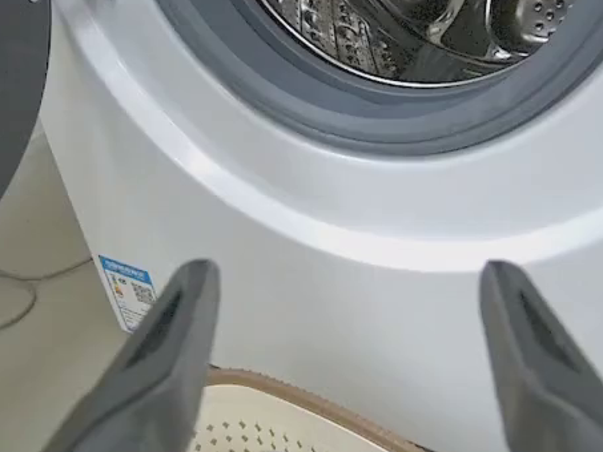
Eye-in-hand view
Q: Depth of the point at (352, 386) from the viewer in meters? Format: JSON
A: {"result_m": 0.574}
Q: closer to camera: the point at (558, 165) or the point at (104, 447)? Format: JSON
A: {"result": "point at (104, 447)"}
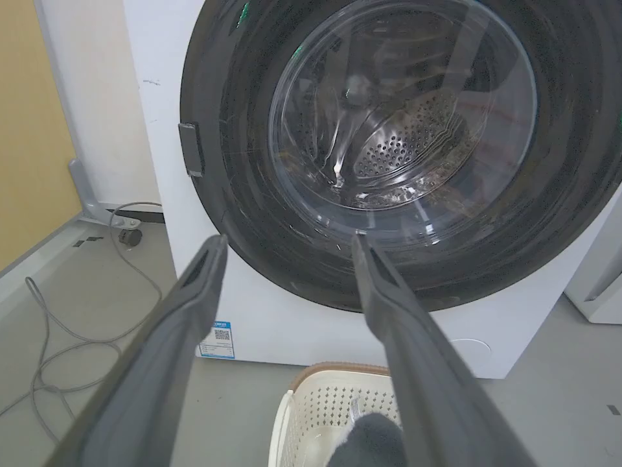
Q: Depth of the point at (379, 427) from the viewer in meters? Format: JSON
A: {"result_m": 0.449}
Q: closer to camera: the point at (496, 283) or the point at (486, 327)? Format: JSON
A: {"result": "point at (496, 283)"}
